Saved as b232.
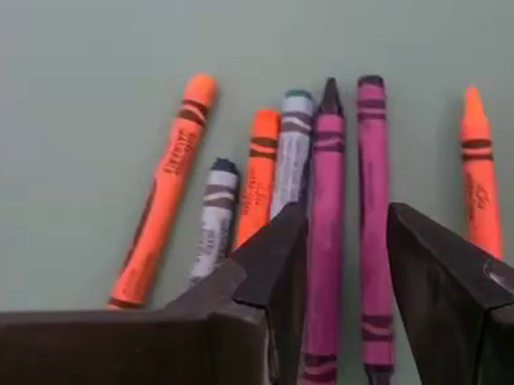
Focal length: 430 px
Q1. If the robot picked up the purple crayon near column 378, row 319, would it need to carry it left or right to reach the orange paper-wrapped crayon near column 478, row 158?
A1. right

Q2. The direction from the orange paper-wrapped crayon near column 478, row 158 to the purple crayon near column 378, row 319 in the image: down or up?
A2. down

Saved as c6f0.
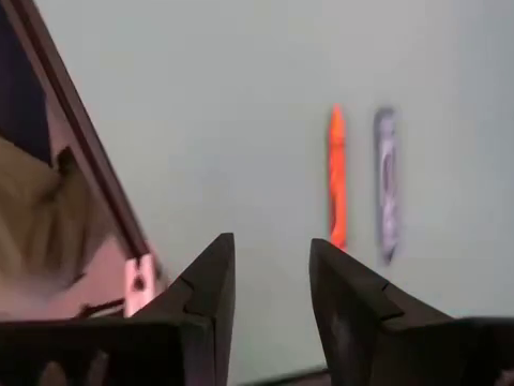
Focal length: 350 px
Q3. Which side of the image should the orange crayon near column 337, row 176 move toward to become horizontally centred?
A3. left

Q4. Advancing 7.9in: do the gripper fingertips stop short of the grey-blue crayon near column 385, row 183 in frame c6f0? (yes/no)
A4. no

